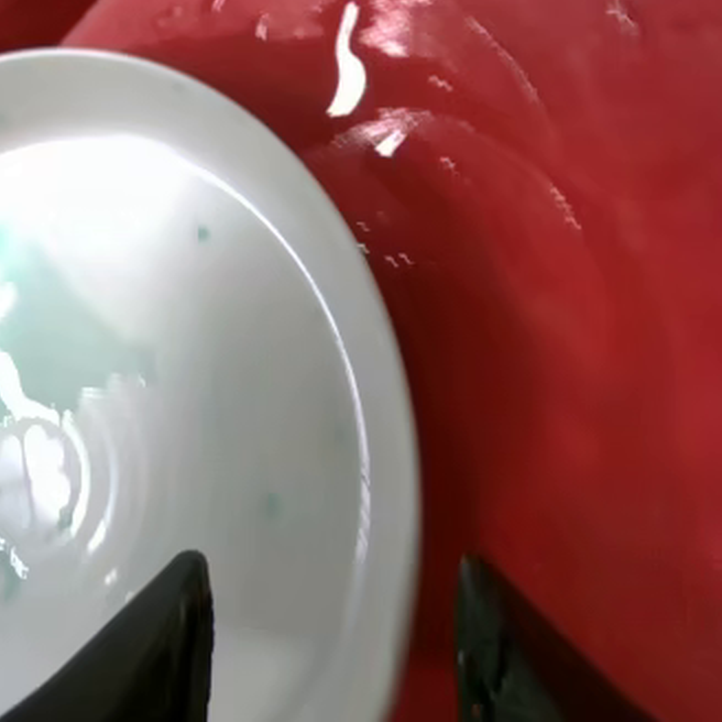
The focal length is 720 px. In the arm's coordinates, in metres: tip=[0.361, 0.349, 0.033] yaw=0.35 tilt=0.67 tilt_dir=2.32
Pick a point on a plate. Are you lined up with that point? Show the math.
Plate: pixel (47, 377)
Spot straight below the gripper: (374, 560)
Offset right in the image ≈ -0.072 m
Offset up in the image ≈ 0.033 m
Image right, in the arm's axes = (cos(yaw), sin(yaw)) = (cos(0.35), sin(0.35)) = (0.939, 0.343)
Image up, in the arm's axes = (-sin(yaw), cos(yaw)) = (-0.343, 0.939)
Move = offset right × image right + offset up × image up = -0.072 × (0.939, 0.343) + 0.033 × (-0.343, 0.939) = (-0.079, 0.006) m
Target = tip + move = (0.361, 0.349) + (-0.079, 0.006) = (0.282, 0.355) m
Distance to move = √((-0.079)² + 0.006²) = 0.079 m
Lined up (within 0.02 m)? 0.079 ≥ 0.02, so no
